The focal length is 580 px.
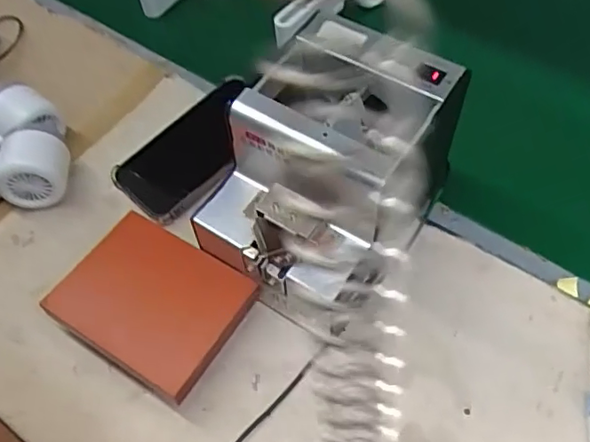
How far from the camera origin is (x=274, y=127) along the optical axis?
15.44 inches

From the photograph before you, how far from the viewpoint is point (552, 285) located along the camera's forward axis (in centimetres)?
46.6

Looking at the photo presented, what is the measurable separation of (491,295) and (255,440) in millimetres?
214

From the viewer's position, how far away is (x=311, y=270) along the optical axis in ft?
1.303

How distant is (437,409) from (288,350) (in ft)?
0.378

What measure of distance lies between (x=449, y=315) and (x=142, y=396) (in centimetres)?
24.2

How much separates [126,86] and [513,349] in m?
0.495

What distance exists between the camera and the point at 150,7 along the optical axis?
72.7 centimetres

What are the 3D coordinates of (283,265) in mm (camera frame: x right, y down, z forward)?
(-8, 31, 404)

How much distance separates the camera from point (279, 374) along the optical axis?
425 mm

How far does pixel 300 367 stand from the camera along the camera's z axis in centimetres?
42.6

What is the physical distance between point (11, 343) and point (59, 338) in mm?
39

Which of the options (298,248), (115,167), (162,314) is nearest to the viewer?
(298,248)

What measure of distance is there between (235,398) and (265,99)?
8.46 inches

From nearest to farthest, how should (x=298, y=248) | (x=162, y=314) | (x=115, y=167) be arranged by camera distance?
1. (x=298, y=248)
2. (x=162, y=314)
3. (x=115, y=167)

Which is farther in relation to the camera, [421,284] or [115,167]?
[115,167]

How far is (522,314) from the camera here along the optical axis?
454mm

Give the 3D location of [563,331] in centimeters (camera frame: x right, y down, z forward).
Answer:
(20.6, 8.5, 44.5)

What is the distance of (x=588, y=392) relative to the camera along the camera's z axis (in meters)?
0.418

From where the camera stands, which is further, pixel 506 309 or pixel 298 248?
pixel 506 309

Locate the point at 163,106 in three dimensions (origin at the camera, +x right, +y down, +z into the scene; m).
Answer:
(-0.135, -0.118, 0.596)

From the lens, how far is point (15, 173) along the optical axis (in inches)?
19.94

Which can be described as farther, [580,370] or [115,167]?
[115,167]
